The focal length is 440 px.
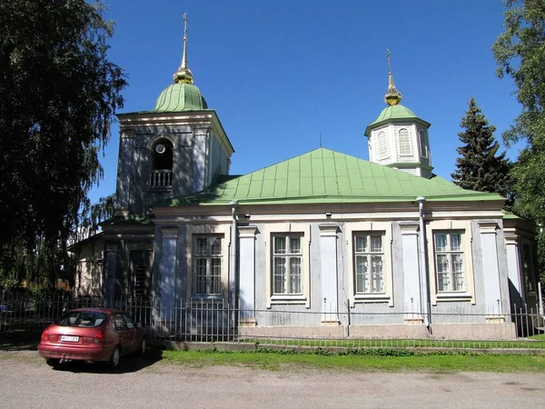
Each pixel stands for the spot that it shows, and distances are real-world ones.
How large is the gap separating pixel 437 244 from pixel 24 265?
2216 cm

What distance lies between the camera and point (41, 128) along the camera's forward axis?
14664mm

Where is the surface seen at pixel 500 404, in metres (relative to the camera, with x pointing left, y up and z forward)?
(-4.00, -3.52, 7.74)

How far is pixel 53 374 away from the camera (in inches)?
379

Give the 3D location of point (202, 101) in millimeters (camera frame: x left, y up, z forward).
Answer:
(3524, 5161, 22062)

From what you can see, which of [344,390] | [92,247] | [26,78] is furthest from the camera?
[92,247]

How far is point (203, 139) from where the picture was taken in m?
19.9

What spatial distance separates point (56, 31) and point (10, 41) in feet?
5.30

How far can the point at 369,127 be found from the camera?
2717 cm

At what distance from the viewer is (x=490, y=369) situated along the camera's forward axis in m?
10.5

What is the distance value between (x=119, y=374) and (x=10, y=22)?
10.9 m

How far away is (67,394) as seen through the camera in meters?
8.12

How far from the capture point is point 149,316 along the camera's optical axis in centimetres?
1631

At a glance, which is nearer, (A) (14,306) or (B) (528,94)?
(A) (14,306)

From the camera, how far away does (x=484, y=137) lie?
35.2 metres

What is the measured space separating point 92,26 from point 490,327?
1786cm

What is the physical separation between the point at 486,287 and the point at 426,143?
43.2ft

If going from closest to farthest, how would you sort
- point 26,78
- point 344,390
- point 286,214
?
1. point 344,390
2. point 26,78
3. point 286,214

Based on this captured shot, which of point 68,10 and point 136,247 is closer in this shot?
point 68,10

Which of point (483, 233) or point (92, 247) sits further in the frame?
point (92, 247)

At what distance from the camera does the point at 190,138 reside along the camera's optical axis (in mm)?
20016

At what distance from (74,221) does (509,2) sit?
21652 millimetres

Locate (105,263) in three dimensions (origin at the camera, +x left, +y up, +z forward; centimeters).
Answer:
(709, -249, 1875)
